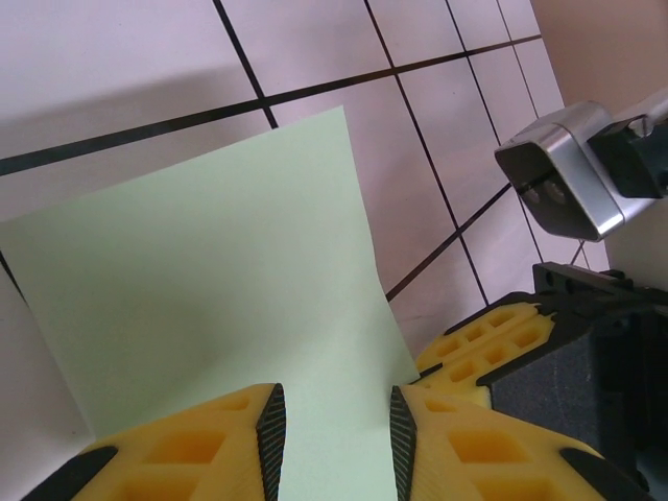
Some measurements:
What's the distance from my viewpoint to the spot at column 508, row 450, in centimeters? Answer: About 6.9 centimeters from the camera.
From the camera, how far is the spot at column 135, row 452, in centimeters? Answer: The spot at column 135, row 452 sits about 6.3 centimeters away.
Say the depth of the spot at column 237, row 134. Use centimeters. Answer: The depth is 15.3 centimeters.
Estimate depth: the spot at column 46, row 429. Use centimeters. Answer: 10.1 centimeters, roughly.
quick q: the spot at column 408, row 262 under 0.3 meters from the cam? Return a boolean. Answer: True
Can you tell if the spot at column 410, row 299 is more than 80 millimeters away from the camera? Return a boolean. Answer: True
